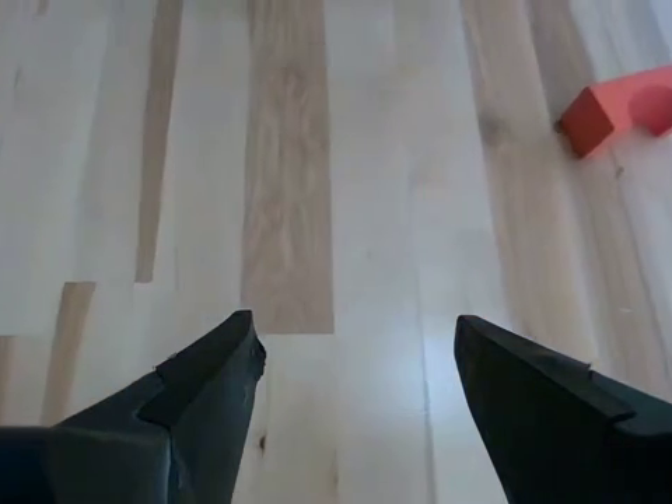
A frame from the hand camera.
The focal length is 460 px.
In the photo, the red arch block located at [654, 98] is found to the right of the gripper.
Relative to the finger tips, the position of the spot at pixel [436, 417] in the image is lower.
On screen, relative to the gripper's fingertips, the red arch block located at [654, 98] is higher.
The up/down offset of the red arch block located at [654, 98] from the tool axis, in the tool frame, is 48 mm up.
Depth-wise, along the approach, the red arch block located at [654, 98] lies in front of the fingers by 167 mm.
